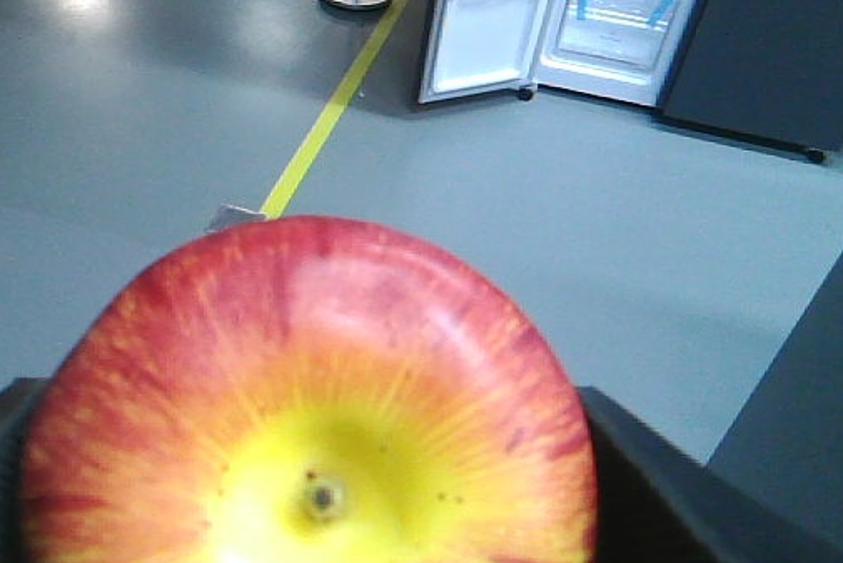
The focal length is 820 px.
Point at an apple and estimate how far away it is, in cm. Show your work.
Pixel: (311, 445)
Edge pixels: (30, 440), (588, 440)
Apparent size = 588 - 30 = 558 px
Actual size ~ 6.8 cm
Depth = focal length * actual size / apparent size = 820 * 6.8 / 558 = 10.0 cm
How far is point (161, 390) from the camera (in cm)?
9.7
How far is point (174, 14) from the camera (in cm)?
282.8
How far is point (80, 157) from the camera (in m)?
2.162
